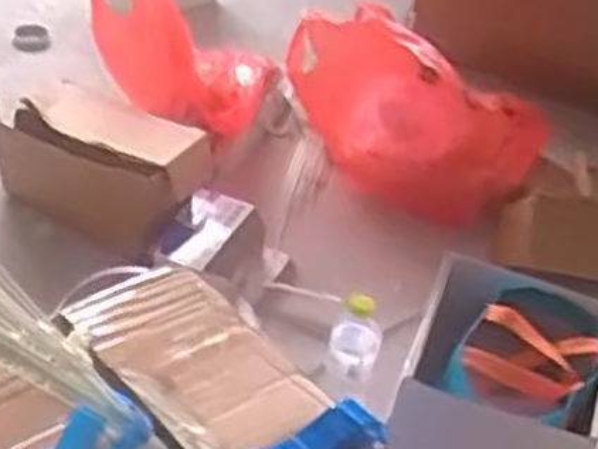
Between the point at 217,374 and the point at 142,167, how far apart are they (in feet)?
2.382

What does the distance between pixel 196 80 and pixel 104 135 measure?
22.3 cm

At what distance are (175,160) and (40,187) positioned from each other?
0.245 meters

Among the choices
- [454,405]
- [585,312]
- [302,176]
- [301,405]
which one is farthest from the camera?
[302,176]

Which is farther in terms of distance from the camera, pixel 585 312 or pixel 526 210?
pixel 526 210

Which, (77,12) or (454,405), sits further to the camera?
(77,12)

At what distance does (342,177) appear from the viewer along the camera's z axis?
81.27 inches

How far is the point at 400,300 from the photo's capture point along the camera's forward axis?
78.44 inches

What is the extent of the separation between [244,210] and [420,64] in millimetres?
416

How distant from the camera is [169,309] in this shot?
46.26 inches

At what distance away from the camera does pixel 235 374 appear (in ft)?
3.647

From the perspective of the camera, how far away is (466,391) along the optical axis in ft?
4.184

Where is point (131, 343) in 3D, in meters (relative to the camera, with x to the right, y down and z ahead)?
(-0.179, 0.127, 1.134)

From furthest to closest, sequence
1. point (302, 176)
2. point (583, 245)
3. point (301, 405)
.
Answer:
1. point (302, 176)
2. point (583, 245)
3. point (301, 405)

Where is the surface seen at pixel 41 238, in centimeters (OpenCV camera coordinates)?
(-46.3, 2.6, 190.4)

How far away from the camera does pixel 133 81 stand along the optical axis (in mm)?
2044

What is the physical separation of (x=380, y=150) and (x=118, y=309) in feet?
3.058

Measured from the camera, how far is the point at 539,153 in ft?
6.911

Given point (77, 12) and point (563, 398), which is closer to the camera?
point (563, 398)

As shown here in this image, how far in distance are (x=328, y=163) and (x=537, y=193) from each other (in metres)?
0.403

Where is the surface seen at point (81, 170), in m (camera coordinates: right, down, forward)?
(-0.368, -0.091, 1.795)

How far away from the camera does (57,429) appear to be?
39.06 inches

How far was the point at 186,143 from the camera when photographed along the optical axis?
1.773 m
